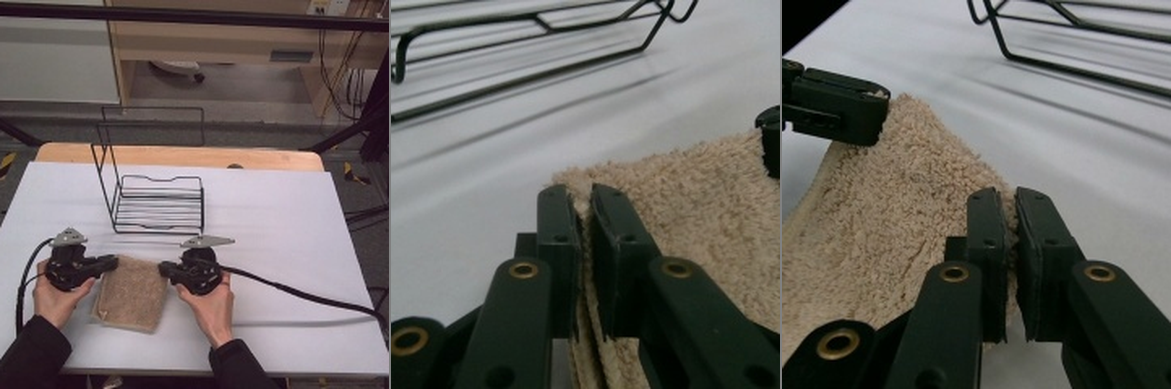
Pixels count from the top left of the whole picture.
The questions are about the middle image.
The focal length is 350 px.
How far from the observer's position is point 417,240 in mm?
134

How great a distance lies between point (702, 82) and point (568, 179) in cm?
21.2

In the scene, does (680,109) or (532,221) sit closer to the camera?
(532,221)

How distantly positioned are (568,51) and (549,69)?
0.027 m

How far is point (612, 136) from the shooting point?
20.7cm

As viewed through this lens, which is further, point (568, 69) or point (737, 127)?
point (737, 127)

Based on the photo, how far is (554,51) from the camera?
235 mm

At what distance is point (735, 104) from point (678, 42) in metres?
0.072

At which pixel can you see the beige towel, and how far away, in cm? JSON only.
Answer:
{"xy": [720, 212], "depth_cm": 11.7}

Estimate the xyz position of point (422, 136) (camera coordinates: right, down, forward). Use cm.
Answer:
(-7.8, -2.8, 16.1)

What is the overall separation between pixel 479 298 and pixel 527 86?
0.129 metres

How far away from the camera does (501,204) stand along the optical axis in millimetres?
156

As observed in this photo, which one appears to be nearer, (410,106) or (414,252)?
(414,252)

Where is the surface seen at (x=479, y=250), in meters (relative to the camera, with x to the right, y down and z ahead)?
(-0.044, 0.023, 0.141)

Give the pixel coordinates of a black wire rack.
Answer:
(509, 49)

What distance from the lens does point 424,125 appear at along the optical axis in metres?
0.165

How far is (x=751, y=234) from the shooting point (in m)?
0.117

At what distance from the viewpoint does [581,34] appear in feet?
0.844

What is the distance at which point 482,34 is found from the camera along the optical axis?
0.219 metres
